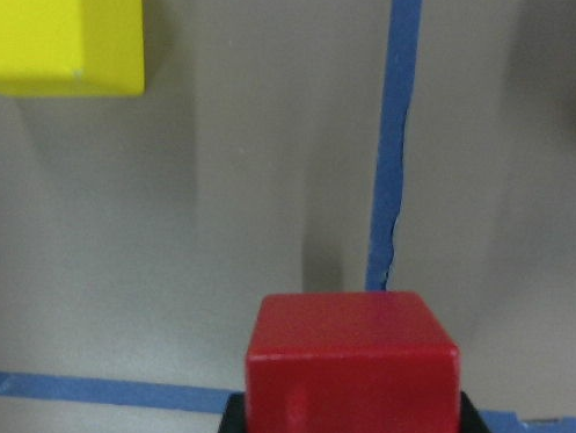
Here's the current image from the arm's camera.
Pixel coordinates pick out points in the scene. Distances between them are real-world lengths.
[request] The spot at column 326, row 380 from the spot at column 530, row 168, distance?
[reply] 0.11 metres
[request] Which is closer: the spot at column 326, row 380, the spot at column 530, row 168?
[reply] the spot at column 326, row 380
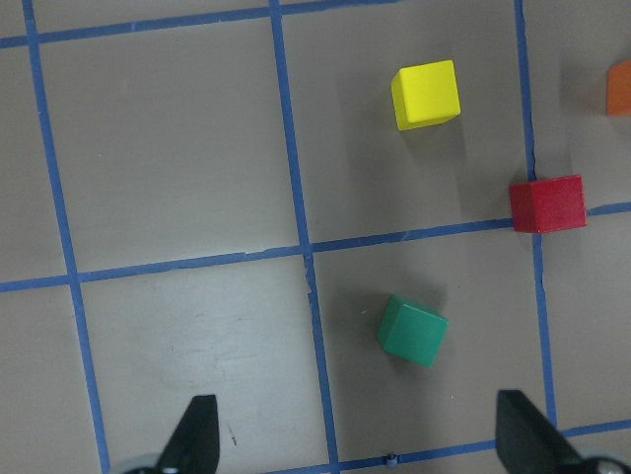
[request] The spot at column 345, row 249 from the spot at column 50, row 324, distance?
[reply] 0.31 metres
